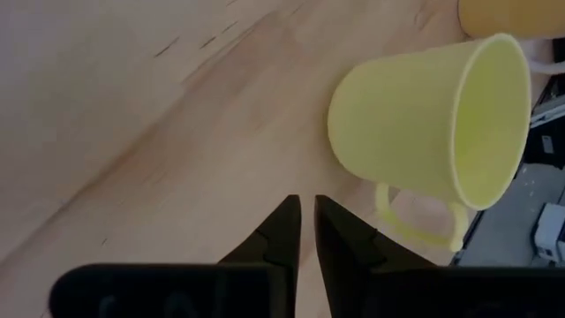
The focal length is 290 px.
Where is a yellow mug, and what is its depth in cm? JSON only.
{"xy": [428, 115], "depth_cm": 13.1}
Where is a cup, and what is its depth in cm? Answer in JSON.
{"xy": [531, 18], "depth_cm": 22.9}
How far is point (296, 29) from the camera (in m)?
0.18
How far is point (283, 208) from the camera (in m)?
0.09
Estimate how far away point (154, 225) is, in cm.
14.7
